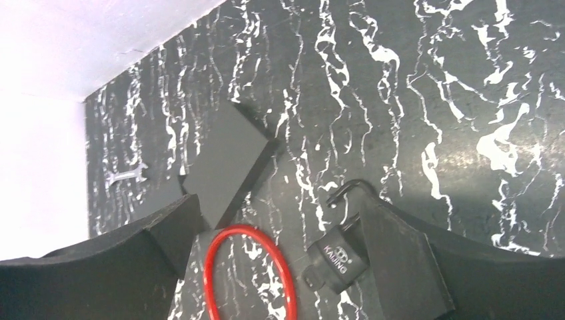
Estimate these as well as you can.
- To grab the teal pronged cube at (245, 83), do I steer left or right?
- Not in view
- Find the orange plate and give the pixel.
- Not in view
